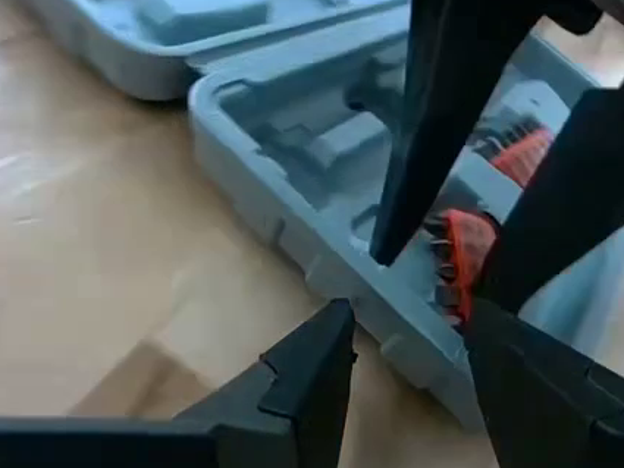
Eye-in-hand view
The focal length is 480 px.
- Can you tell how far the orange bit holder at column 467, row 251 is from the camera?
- Around 5.7 inches
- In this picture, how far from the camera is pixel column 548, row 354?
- Around 2.9 inches
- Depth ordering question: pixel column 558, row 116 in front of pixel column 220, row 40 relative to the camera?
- No
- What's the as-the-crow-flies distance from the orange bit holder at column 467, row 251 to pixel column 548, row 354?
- Around 3.0 inches
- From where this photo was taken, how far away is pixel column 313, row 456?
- Around 2.8 inches
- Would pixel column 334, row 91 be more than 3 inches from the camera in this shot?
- Yes
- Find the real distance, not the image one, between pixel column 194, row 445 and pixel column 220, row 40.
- Around 5.5 inches
